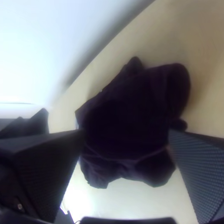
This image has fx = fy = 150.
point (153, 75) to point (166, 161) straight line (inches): 5.0
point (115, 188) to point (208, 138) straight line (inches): 14.6
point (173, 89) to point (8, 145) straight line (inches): 6.9
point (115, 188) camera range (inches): 14.8
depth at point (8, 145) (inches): 2.1
